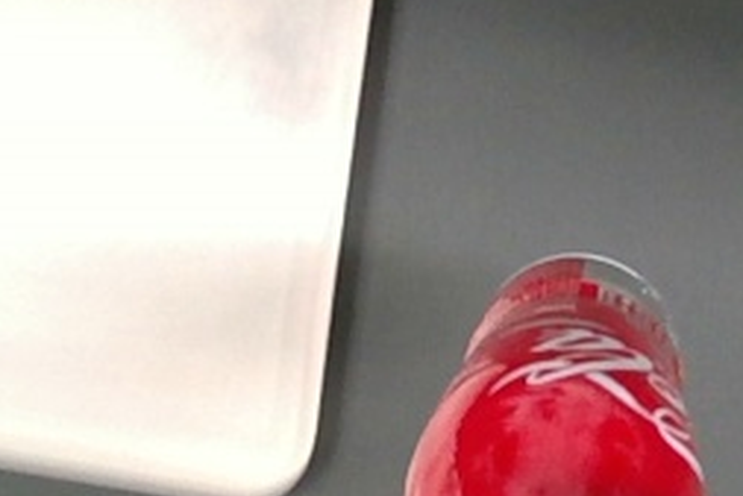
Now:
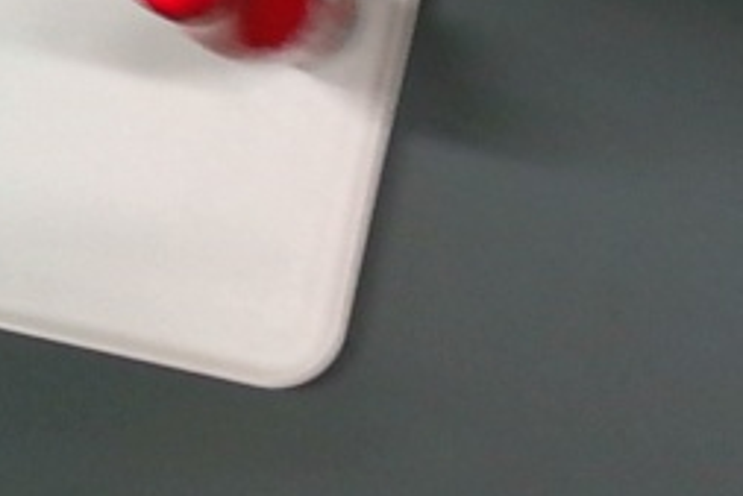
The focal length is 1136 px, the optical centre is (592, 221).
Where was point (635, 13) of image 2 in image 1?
[591, 86]
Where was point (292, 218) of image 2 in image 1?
[256, 323]
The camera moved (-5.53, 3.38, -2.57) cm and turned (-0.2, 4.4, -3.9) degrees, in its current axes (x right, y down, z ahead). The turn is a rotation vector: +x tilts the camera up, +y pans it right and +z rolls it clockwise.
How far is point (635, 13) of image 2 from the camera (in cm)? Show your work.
In image 1: (591, 86)
Lens distortion: small
Corrected for the turn = (591, 86) rotated by (0.2, -4.4, 3.9) degrees = (513, 79)
Disparity in x = 513 - 635 = -122 px
Pixels from centre = 513 - 592 = -79 px
Depth = (focal length * move right - pixels from centre * move ahead) / disparity = (1136 * (-5.53) - (-79) * (-2.57)) / (-122) = (-6282.08 - 203.03) / (-122) = -6485.11 / (-122) = 53.2 cm
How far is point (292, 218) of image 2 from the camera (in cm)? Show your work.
In image 1: (256, 323)
Lens distortion: small
Corrected for the turn = (256, 323) rotated by (0.2, -4.4, 3.9) degrees = (153, 295)
Disparity in x = 153 - 292 = -139 px
Pixels from centre = 153 - 592 = -439 px
Depth = (focal length * move right - pixels from centre * move ahead) / disparity = (1136 * (-5.53) - (-439) * (-2.57)) / (-139) = (-6282.08 - 1128.23) / (-139) = -7410.31 / (-139) = 53.3 cm
